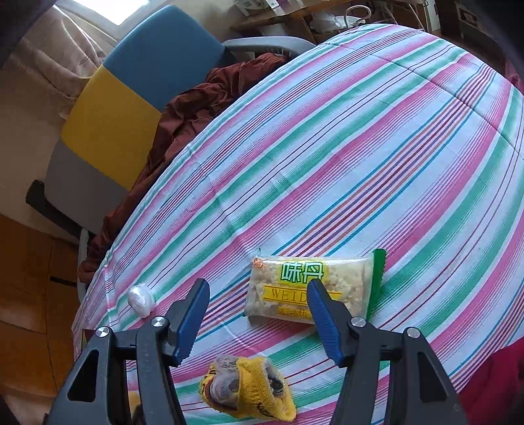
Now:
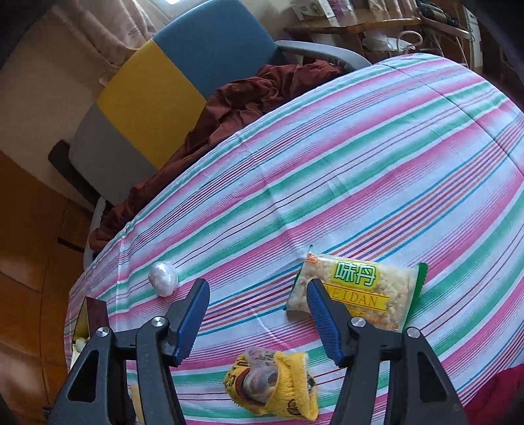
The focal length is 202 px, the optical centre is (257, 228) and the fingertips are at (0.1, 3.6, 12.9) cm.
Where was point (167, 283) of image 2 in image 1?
[142, 305]
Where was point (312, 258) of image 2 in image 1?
[258, 262]
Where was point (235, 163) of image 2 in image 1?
[187, 177]
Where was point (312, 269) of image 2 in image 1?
[260, 273]
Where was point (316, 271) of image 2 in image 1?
[263, 275]
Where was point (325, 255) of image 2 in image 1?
[272, 257]
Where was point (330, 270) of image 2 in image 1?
[276, 272]
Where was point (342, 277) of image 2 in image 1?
[289, 278]
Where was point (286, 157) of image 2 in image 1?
[230, 162]
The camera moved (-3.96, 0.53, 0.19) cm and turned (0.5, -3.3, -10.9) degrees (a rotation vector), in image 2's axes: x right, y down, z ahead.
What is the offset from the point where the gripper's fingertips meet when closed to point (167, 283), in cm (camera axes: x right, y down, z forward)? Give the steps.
In image 1: (142, 305)
Lens distortion: too large to triangulate
Estimated depth ≈ 20.7 cm
Right of the camera ≈ -10.2 cm
Down from the camera ≈ 6.2 cm
From the fingertips = (right, down, depth) - fingertips = (-10.2, 6.2, 20.7) - (0.1, 3.6, 12.9) = (-10.3, 2.6, 7.8) cm
Would closing now pinch that exact spot? no
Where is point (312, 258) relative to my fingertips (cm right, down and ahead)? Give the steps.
In image 1: (258, 262)
Lens distortion: small
With the camera's turn undone = (258, 262) rotated by (-0.5, 3.3, 10.9) degrees = (263, 265)
Parallax in x = 263 - 312 = -49 px
Pixels from centre = 263 - 257 = 6 px
Depth = (focal length × move right - pixels from centre × move ahead) / parallax = (202 × (-3.96) - 6 × 0.19) / (-49) = (-799.92 - 1.14) / (-49) = -801.06 / (-49) = 16.3 cm
Right of the camera ≈ 4.6 cm
Down from the camera ≈ 2.5 cm
From the fingertips = (right, down, depth) - fingertips = (4.6, 2.5, 16.3) - (0.1, 3.6, 12.9) = (4.5, -1.1, 3.4) cm
Would closing now pinch that exact spot? no
